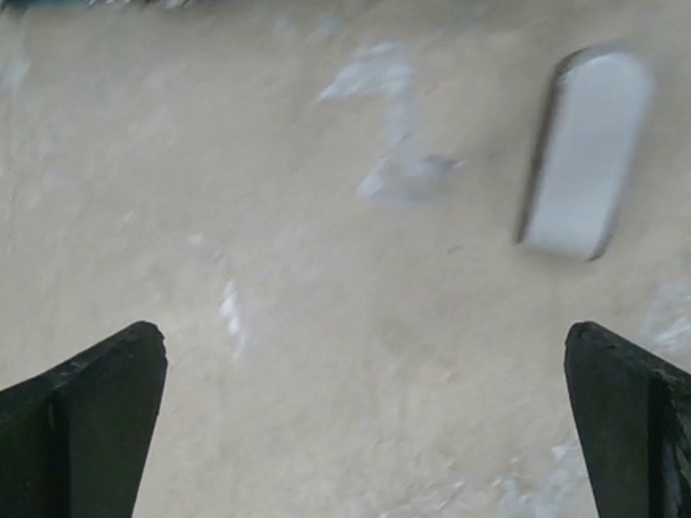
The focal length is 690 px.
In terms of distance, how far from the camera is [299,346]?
0.26m

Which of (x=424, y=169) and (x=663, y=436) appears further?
(x=424, y=169)

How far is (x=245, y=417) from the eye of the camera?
264 millimetres

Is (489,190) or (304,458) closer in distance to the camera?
(489,190)

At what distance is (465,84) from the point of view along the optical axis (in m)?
0.23

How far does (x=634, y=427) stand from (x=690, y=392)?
0.048ft

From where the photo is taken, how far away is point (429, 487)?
25.5cm

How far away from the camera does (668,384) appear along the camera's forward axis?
10.3 centimetres

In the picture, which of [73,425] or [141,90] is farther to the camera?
[141,90]

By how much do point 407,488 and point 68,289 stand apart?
0.496 feet

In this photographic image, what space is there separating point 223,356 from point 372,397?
0.06m

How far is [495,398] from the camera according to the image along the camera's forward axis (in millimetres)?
245

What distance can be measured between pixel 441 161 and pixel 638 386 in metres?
0.14

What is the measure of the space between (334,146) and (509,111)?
0.06m

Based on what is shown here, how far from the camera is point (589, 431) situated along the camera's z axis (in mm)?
134

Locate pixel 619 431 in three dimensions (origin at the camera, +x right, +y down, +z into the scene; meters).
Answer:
(0.048, 0.030, 0.117)

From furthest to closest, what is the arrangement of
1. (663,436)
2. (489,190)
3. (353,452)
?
(353,452), (489,190), (663,436)

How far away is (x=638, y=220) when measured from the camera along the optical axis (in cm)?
22.8

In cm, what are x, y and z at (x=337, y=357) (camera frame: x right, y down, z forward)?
(-0.3, 3.6, 25.4)

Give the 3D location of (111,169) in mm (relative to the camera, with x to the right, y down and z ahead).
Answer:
(-87, -33, 260)

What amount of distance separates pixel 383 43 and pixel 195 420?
0.518 ft

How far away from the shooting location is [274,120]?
246 millimetres

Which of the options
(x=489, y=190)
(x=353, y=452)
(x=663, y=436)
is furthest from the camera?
(x=353, y=452)
